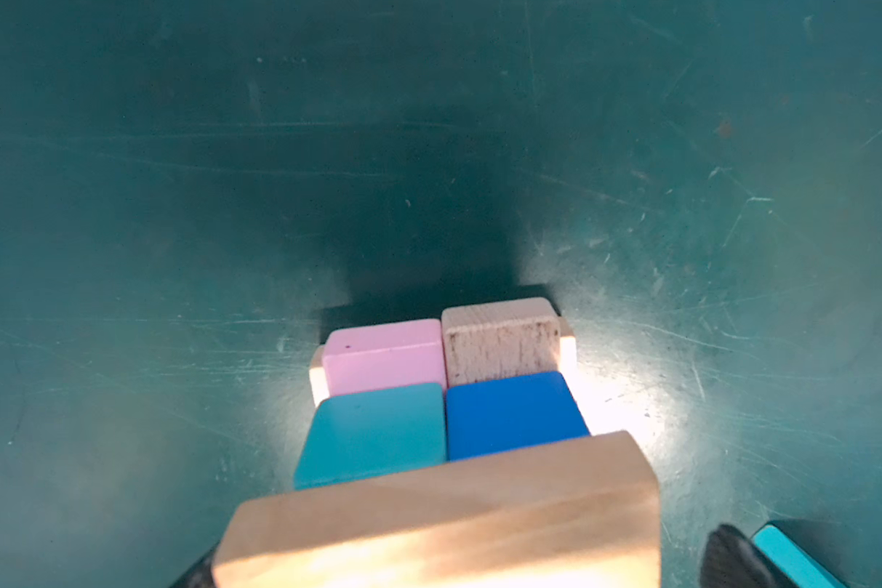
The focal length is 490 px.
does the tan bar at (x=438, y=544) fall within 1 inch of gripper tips Yes.
